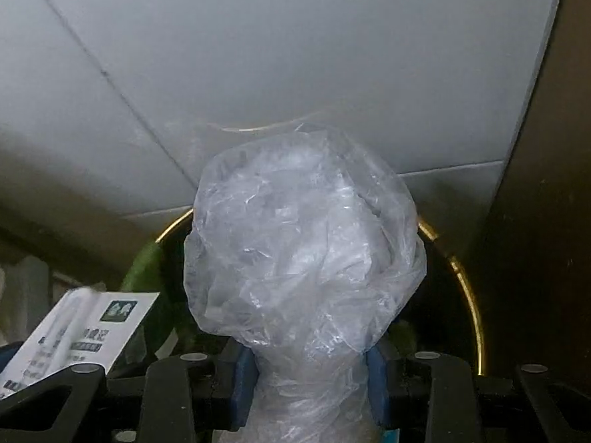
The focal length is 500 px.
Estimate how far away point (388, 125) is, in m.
0.292
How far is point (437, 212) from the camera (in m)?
0.406
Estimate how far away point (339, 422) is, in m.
0.120
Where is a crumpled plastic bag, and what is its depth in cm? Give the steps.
Pixel: (305, 249)
Edges: (187, 300), (409, 300)
Span in the image = 409 - 187 = 222 px
Physical span ≈ 6.0 cm
Distance = focal length × physical span / span in the image = 500 × 6.0 / 222 = 13.5 cm
